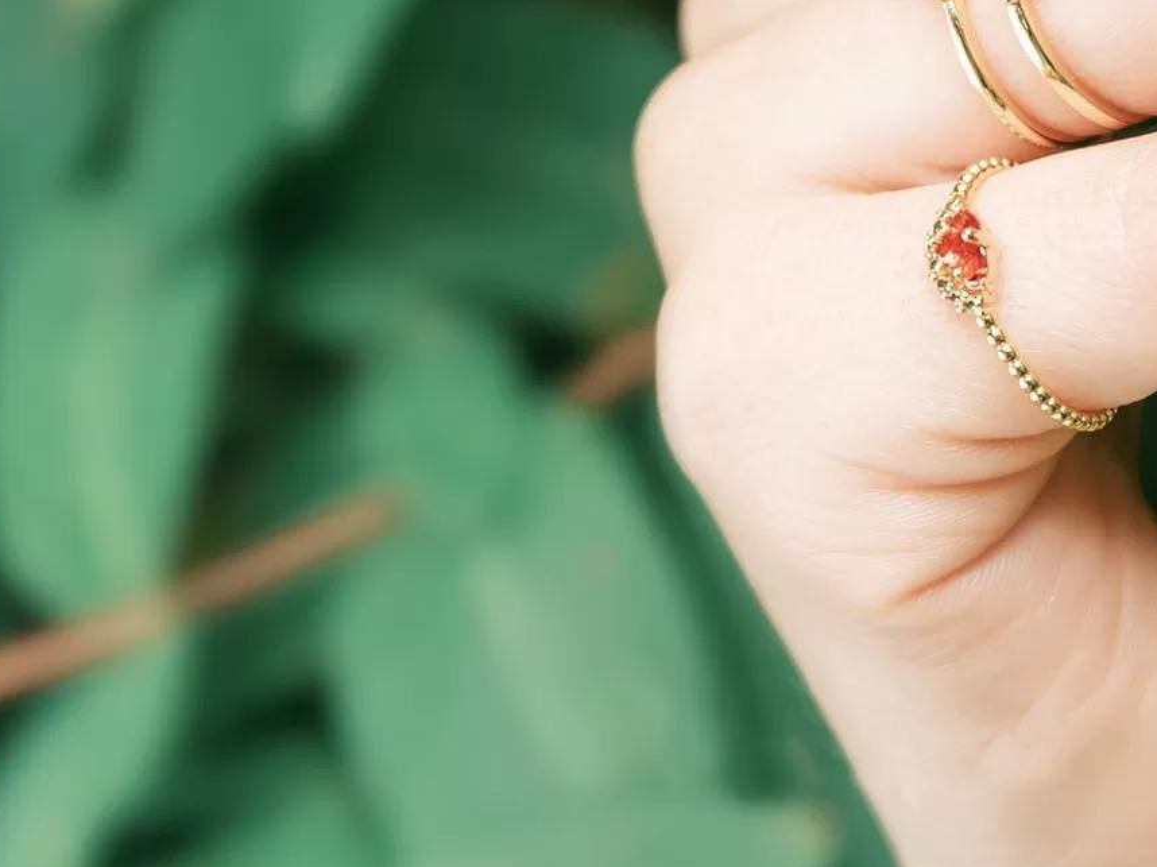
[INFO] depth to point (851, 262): 20.8 cm
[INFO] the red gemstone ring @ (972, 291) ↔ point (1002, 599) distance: 3.0 cm
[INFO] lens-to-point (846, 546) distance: 21.5 cm
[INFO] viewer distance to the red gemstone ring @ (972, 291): 20.0 cm
